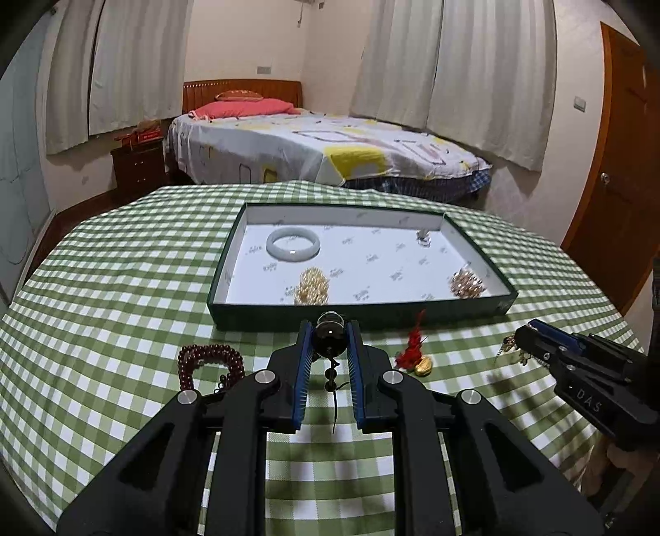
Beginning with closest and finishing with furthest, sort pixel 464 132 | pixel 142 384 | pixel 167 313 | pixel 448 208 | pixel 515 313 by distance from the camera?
1. pixel 142 384
2. pixel 167 313
3. pixel 515 313
4. pixel 448 208
5. pixel 464 132

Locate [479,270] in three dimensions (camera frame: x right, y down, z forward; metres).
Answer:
(0.211, 0.006, 0.315)

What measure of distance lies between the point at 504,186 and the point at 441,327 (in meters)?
1.702

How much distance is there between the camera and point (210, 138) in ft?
3.464

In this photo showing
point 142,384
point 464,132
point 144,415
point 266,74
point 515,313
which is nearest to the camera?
point 144,415

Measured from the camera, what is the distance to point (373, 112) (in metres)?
1.859

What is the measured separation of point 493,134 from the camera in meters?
1.250

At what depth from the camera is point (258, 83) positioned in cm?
207.6

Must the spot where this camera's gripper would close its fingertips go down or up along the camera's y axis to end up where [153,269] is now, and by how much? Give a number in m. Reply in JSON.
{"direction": "up", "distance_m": 0.030}

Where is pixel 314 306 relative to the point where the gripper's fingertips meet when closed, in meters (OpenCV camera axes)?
(-0.012, -0.003, 0.070)

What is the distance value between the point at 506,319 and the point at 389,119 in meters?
1.987

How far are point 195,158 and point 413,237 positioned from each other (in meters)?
1.448

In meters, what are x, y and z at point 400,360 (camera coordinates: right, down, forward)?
(0.059, 0.079, 0.198)

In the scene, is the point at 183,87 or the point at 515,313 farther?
the point at 183,87

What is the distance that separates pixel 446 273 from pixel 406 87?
1.892m

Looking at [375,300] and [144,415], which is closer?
[144,415]

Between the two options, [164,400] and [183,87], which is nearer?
[164,400]

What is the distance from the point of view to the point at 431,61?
1299 millimetres

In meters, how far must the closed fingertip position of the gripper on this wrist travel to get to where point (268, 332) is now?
0.106

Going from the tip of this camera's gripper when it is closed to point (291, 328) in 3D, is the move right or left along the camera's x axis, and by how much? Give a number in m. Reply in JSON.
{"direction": "left", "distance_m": 0.034}

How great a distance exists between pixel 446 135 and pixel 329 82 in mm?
1437

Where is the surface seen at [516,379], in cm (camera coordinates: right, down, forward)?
(18.7, 11.4, 18.5)

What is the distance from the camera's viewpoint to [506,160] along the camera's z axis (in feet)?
4.301

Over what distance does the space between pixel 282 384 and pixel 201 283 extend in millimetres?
224

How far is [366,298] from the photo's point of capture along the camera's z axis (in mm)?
266

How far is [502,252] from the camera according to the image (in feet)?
1.314

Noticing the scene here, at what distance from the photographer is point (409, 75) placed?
146.5cm
